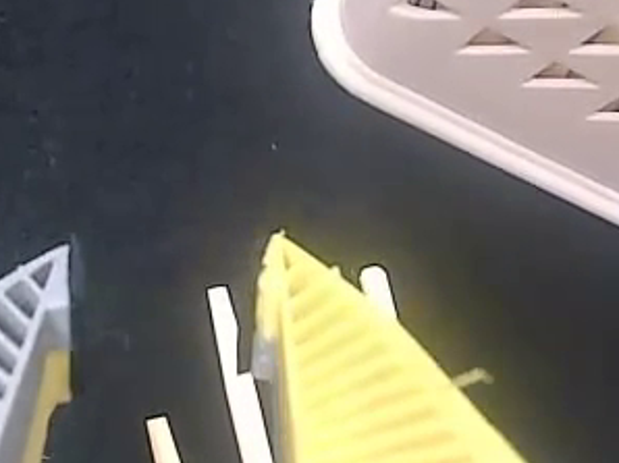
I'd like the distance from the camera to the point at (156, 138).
19.7 cm

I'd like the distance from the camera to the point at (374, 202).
21.3 cm

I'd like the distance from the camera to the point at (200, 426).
18.0 cm

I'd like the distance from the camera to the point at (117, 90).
19.6 cm

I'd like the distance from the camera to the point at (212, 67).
20.7 cm

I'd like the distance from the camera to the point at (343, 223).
20.8 cm

